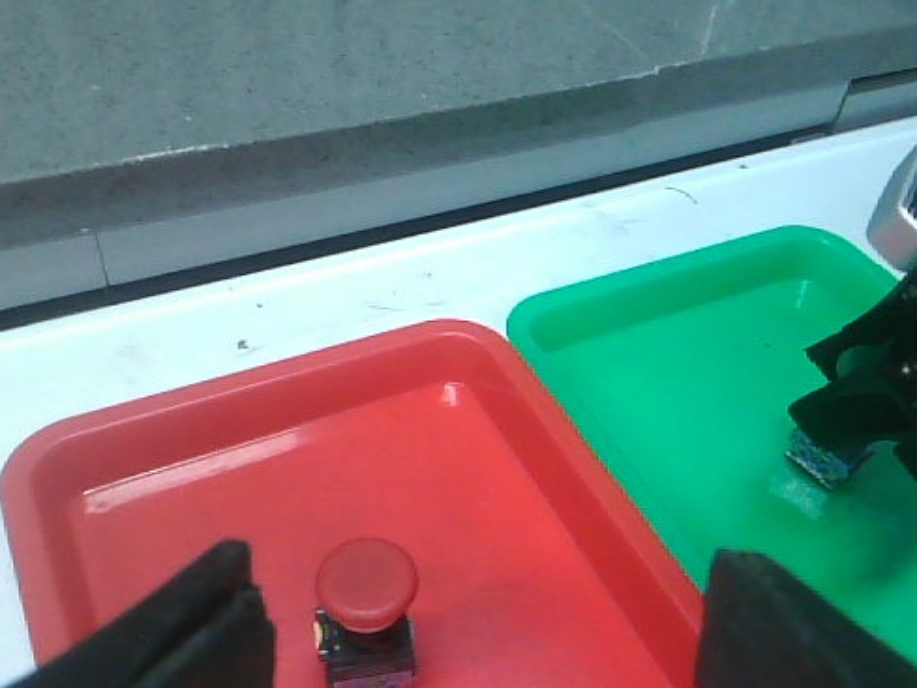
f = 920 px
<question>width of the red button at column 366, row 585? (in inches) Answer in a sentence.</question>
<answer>The real width of the red button at column 366, row 585 is roughly 1.5 inches.</answer>
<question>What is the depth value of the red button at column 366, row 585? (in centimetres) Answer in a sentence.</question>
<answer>The camera is separated from the red button at column 366, row 585 by 34.1 centimetres.</answer>
